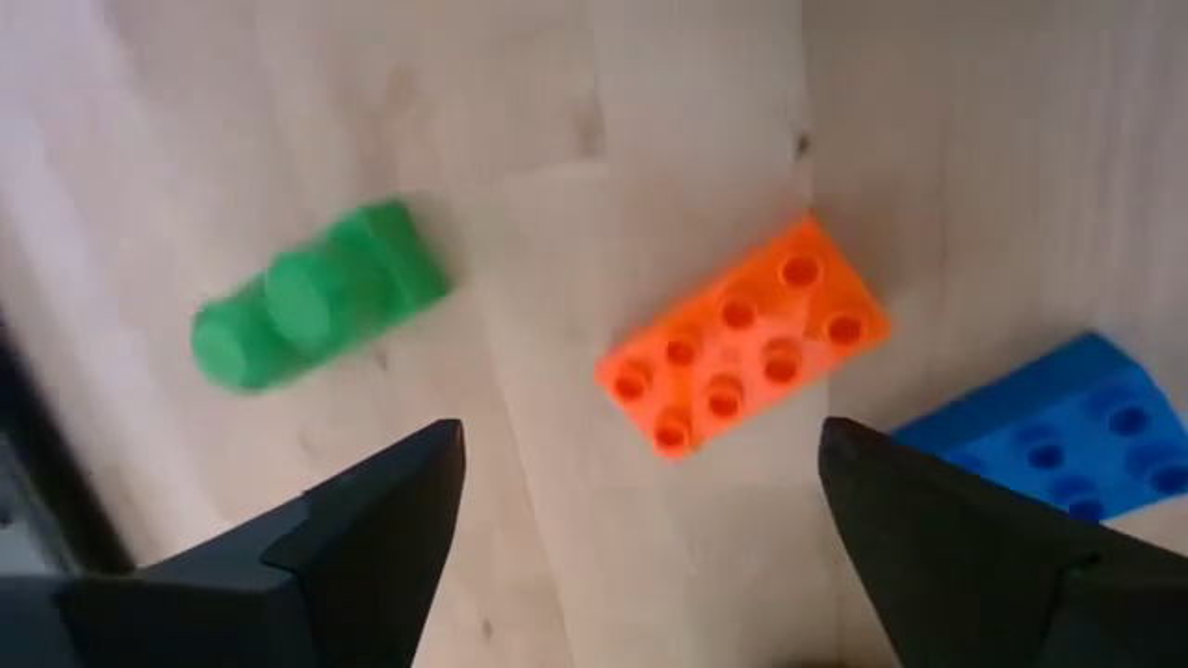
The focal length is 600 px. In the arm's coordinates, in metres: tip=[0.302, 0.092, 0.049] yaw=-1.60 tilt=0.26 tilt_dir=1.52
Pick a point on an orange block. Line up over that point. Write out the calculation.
Orange block: at (786, 316)
Going straight down, the gripper lands at: (682, 371)
Offset right in the picture ≈ 0.023 m
Offset up in the picture ≈ 0.016 m
Picture right, in the arm's axes = (cos(yaw), sin(yaw)) = (cos(-1.60), sin(-1.60)) = (-0.029, -1.000)
Picture up, in the arm's axes = (-sin(yaw), cos(yaw)) = (1.000, -0.029)
Move = offset right × picture right + offset up × picture up = 0.023 × (-0.029, -1.000) + 0.016 × (1.000, -0.029) = (0.015, -0.023) m
New position = tip + move = (0.302, 0.092) + (0.015, -0.023) = (0.317, 0.069) m
Distance to move = √(0.015² + (-0.023)²) = 0.027 m
Lined up already (within 0.02 m)? 0.027 ≥ 0.02, so no
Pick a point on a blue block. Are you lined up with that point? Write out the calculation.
Blue block: at (1066, 433)
Going straight down, the gripper lands at: (682, 371)
Offset right in the picture ≈ 0.082 m
Offset up in the picture ≈ -0.007 m
Picture right, in the arm's axes = (cos(yaw), sin(yaw)) = (cos(-1.60), sin(-1.60)) = (-0.029, -1.000)
Picture up, in the arm's axes = (-sin(yaw), cos(yaw)) = (1.000, -0.029)
Move = offset right × picture right + offset up × picture up = 0.082 × (-0.029, -1.000) + (-0.007) × (1.000, -0.029) = (-0.009, -0.082) m
New position = tip + move = (0.302, 0.092) + (-0.009, -0.082) = (0.293, 0.010) m
Distance to move = √((-0.009)² + (-0.082)²) = 0.082 m
Lined up (within 0.02 m)? 0.082 ≥ 0.02, so no
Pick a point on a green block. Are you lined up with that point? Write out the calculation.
Green block: at (340, 288)
Going straight down, the gripper lands at: (682, 371)
Offset right in the picture ≈ -0.081 m
Offset up in the picture ≈ 0.018 m
Picture right, in the arm's axes = (cos(yaw), sin(yaw)) = (cos(-1.60), sin(-1.60)) = (-0.029, -1.000)
Picture up, in the arm's axes = (-sin(yaw), cos(yaw)) = (1.000, -0.029)
Move = offset right × picture right + offset up × picture up = -0.081 × (-0.029, -1.000) + 0.018 × (1.000, -0.029) = (0.020, 0.080) m
New position = tip + move = (0.302, 0.092) + (0.020, 0.080) = (0.322, 0.172) m
Distance to move = √(0.020² + 0.080²) = 0.082 m
Lined up (within 0.02 m)? 0.082 ≥ 0.02, so no
